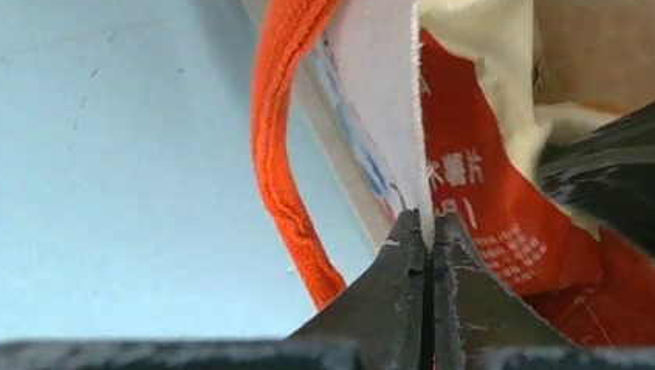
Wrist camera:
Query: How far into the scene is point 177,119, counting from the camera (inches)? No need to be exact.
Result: The depth is 14 in.
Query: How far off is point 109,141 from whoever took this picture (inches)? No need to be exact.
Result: The camera is 13 in from point 109,141.
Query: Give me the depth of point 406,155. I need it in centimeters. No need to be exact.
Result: I'd estimate 13 cm.
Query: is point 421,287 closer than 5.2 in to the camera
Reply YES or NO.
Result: YES
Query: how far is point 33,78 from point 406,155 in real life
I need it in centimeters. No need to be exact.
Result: Estimated: 26 cm.
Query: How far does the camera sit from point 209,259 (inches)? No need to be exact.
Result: It's about 14 in away.
